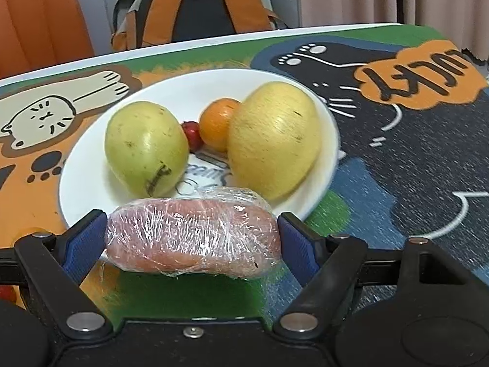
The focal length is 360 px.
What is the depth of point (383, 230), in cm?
20.6
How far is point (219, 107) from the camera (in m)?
0.275
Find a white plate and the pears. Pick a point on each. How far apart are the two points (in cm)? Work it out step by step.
White plate: pixel (327, 125), depth ≈ 24.0 cm
Pears: pixel (146, 147), depth ≈ 24.3 cm
Offset in the image plane ≈ 12.4 cm
Depth offset = 24.3 − 24.0 = 0.3 cm
Distance = √(offset in the image plane² + depth offset²) = √(12.4² + 0.3²) = 12.4 cm
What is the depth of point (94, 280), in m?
0.232
